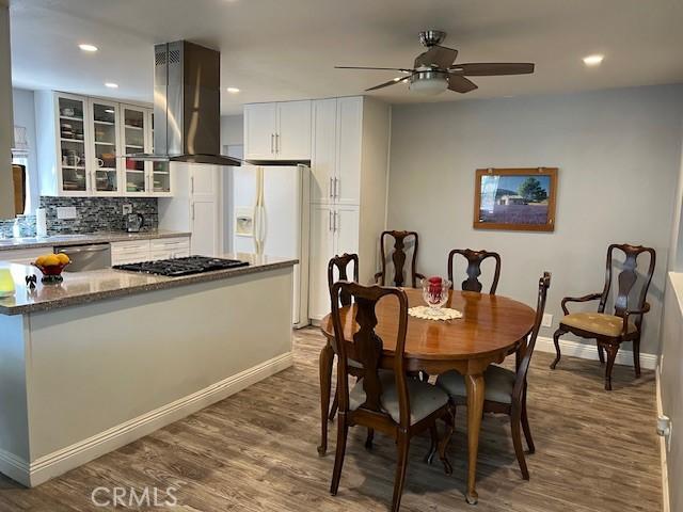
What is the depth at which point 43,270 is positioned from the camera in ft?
8.99

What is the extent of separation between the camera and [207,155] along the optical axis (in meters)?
3.47

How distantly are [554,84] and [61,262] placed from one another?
380 cm

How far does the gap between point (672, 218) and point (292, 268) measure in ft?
10.1

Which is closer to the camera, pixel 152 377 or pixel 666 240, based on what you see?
pixel 152 377

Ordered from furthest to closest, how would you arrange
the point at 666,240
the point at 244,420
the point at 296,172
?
the point at 296,172 > the point at 666,240 > the point at 244,420

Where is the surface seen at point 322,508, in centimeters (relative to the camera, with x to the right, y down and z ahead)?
(-8, 115, 229)

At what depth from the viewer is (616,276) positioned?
434 centimetres

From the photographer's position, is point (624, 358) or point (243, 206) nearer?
point (624, 358)

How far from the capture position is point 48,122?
493cm

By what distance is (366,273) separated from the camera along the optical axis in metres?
5.11

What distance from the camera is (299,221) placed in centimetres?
502

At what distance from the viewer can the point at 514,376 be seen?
107 inches

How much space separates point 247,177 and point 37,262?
2673 mm

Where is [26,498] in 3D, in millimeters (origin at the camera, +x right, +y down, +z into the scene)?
(-1432, 1102, 2287)

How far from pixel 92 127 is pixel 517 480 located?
5027 mm

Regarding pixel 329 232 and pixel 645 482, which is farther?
pixel 329 232

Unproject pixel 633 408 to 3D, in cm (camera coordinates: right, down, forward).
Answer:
(201, 105, 346)

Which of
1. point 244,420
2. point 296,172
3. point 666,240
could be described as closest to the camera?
point 244,420

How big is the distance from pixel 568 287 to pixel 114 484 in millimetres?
3873

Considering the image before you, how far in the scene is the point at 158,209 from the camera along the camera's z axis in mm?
6375

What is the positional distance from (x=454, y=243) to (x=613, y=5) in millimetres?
2880

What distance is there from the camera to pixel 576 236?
14.7 feet
